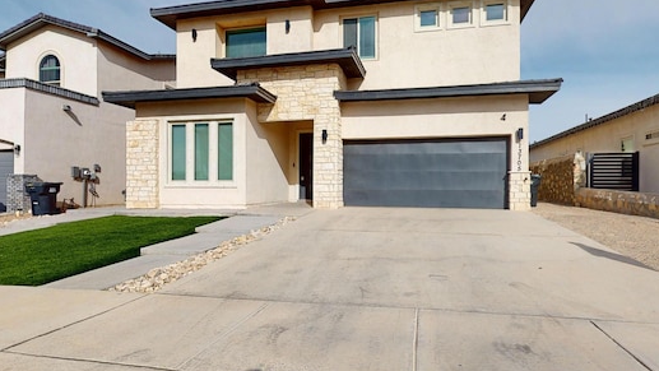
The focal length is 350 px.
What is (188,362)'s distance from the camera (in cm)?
277

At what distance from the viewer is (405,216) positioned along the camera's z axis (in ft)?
32.9

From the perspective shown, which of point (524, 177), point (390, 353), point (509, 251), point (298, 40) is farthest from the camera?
point (298, 40)

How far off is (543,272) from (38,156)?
1663cm

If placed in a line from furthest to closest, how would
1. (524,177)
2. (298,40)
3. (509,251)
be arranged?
(298,40), (524,177), (509,251)

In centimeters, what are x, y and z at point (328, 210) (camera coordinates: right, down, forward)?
(-2, 81, 1118)

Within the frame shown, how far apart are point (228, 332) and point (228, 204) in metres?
8.55

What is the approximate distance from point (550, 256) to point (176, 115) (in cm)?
1136

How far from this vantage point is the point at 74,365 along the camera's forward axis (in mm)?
2775

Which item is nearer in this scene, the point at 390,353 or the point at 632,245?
the point at 390,353

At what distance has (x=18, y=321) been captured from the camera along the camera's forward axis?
3642 millimetres

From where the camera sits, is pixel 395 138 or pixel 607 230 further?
pixel 395 138

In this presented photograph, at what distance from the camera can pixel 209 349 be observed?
2966 millimetres

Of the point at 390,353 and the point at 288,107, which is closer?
the point at 390,353

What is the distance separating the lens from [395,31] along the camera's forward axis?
43.0ft

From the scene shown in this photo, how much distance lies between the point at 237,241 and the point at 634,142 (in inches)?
657

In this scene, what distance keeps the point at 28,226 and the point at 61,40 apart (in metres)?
11.4

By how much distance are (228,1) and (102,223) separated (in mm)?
9226

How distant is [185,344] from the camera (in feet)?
10.1

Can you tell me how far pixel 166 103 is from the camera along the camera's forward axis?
12111 mm

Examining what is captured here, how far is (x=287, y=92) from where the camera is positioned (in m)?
12.2

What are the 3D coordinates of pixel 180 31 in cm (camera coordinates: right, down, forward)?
(-615, -639, 1480)

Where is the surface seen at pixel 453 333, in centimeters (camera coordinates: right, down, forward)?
(112, 134, 317)
